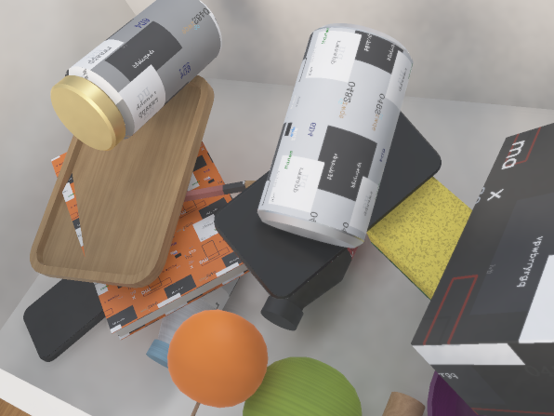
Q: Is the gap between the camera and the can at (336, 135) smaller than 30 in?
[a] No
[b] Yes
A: [b]
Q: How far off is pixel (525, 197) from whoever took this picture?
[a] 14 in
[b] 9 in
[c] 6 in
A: [a]
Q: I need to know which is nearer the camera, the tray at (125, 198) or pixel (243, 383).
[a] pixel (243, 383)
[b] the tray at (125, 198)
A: [a]
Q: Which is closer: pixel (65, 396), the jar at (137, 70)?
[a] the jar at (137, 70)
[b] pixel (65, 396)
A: [a]
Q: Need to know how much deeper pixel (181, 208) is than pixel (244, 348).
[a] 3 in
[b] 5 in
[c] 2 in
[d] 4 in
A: [b]
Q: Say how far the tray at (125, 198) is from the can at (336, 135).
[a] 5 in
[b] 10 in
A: [b]
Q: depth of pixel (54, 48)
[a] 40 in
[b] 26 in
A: [b]
